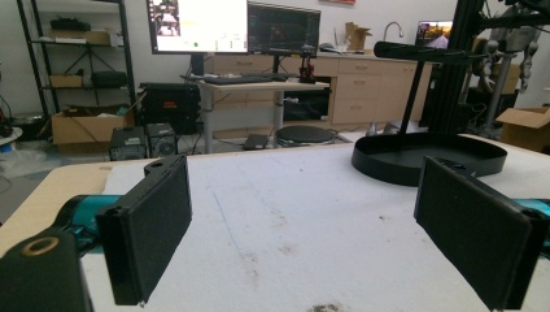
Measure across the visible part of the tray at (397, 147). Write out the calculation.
Real size: about 25.4 cm
Edge pixels: (352, 159), (505, 159)
Size in pixels = 505 - 352 = 153 px
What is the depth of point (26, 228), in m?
0.297
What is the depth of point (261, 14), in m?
1.854
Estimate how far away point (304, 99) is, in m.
2.898
